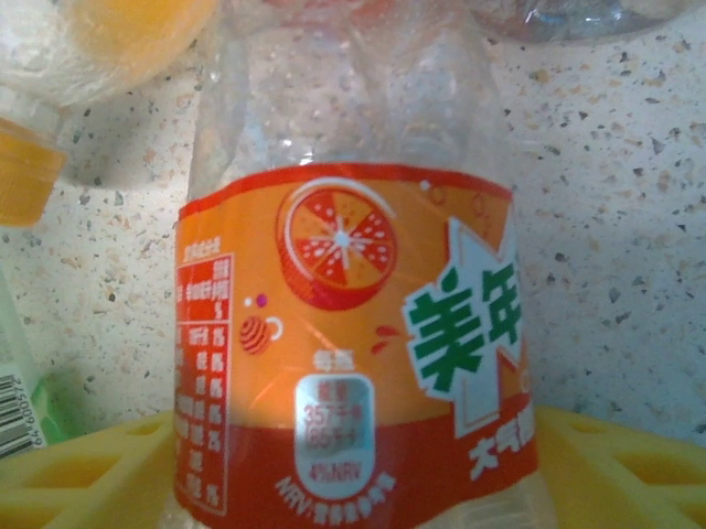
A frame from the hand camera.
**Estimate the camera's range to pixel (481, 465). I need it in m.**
0.062 m

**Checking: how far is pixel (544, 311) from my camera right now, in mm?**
97 mm

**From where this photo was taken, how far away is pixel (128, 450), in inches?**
2.8 in

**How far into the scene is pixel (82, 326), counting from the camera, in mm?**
111 mm

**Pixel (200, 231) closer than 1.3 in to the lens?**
no

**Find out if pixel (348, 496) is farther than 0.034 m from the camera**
yes

